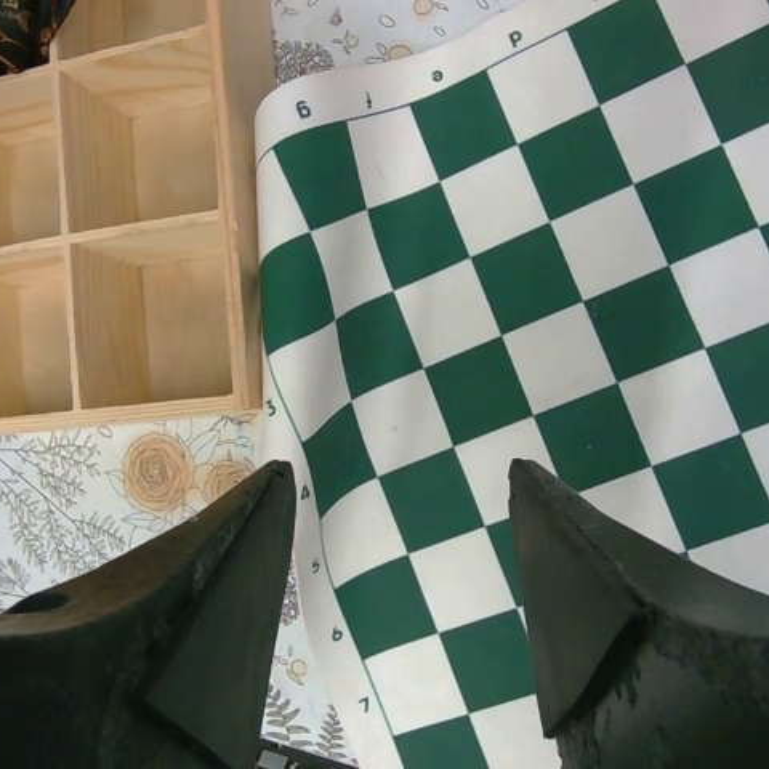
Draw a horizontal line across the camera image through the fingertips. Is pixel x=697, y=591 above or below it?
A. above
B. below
B

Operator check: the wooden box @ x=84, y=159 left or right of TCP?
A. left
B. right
A

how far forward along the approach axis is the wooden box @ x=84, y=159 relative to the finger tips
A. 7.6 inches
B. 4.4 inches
A

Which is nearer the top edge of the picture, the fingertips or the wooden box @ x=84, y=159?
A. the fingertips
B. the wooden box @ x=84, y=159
B

